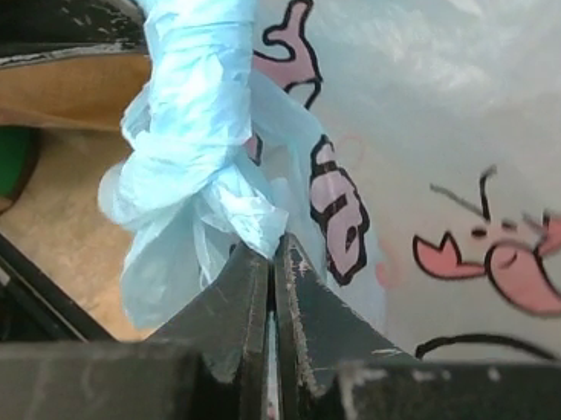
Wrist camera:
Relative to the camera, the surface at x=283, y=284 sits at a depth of 0.11 m.
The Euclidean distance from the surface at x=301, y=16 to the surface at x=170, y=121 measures 0.05 m.
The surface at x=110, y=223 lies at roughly 0.53 m from the camera.
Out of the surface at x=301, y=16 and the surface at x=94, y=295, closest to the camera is the surface at x=301, y=16.
